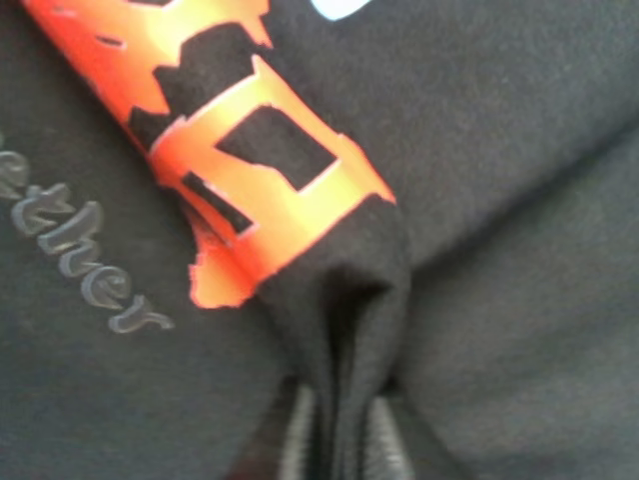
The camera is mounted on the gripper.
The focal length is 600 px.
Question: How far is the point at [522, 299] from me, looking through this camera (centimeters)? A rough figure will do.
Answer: Close to 12 cm.

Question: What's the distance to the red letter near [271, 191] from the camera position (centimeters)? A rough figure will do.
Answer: 10 cm or so.

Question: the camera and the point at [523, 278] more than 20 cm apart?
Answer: no

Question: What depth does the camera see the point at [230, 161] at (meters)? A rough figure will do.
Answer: 0.10 m or so.

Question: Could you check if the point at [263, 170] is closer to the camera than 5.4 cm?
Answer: no

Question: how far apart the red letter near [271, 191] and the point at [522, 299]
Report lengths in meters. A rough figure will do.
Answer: Somewhere around 0.05 m.

